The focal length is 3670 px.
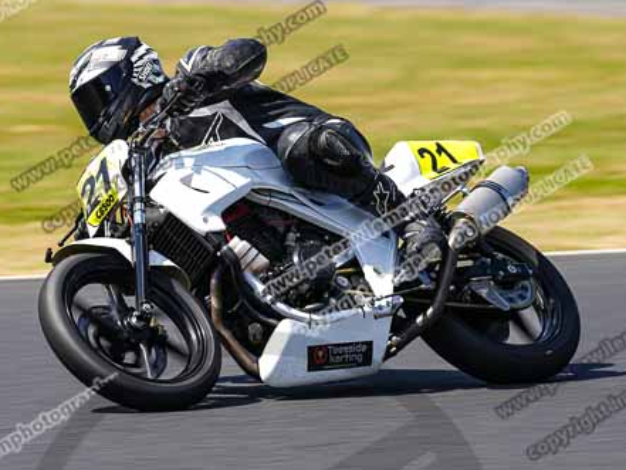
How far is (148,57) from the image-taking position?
14.3 metres

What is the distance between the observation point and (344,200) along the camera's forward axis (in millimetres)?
14596

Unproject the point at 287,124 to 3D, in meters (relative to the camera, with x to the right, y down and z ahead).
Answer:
(-0.10, -0.44, 14.51)

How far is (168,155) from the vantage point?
14.2m

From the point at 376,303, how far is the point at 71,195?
48.5 ft

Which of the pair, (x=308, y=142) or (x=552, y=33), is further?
(x=552, y=33)

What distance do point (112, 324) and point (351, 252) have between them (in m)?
1.15

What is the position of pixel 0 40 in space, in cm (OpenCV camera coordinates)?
(-431, -268, 5061)

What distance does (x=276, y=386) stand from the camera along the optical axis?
14.3 metres

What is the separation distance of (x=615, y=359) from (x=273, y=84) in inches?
891

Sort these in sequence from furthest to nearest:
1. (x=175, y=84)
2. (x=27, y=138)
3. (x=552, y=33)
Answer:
(x=552, y=33) > (x=27, y=138) > (x=175, y=84)

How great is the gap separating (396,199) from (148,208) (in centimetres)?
125

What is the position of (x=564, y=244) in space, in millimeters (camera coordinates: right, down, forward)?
(1560, 62, 22824)

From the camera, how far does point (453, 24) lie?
4904 centimetres

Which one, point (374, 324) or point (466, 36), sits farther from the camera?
point (466, 36)

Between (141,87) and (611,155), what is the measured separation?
16634 millimetres

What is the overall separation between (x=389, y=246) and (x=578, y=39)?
30.9 m

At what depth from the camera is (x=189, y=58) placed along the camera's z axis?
45.6 ft

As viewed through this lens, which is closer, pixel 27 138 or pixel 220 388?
pixel 220 388

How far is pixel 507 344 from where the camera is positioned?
14.8 metres

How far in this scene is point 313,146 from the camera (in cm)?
1419

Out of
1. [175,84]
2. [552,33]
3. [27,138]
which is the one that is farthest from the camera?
[552,33]

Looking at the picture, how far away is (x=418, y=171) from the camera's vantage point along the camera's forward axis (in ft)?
49.8
